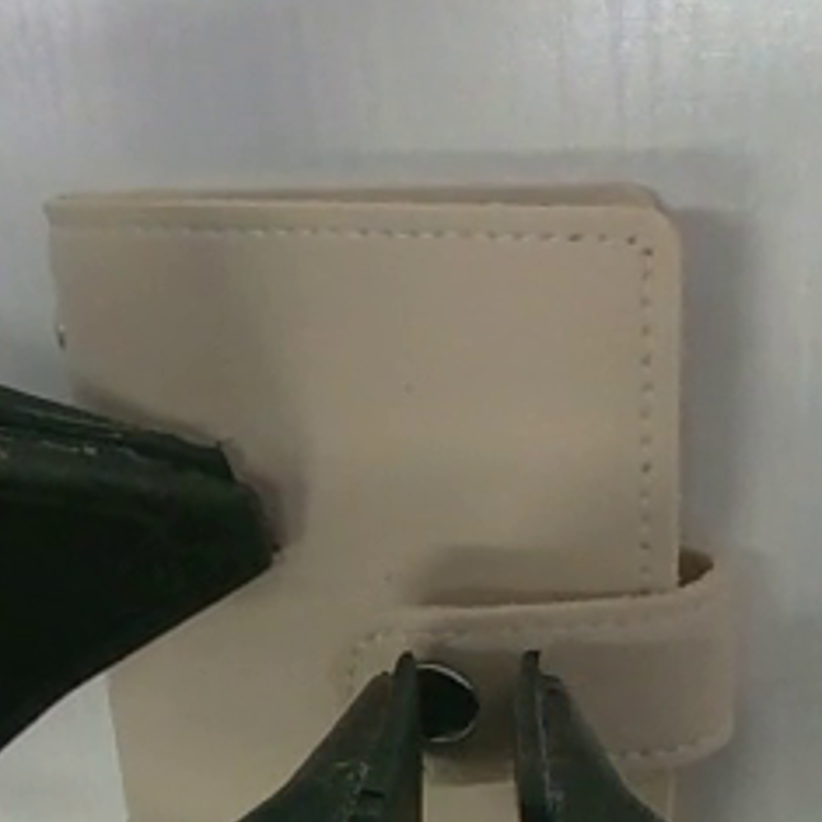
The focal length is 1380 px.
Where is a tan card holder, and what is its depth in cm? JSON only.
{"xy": [431, 372], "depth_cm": 15.2}
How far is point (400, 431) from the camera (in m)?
0.15
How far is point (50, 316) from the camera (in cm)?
18.0
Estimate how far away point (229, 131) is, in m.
0.16
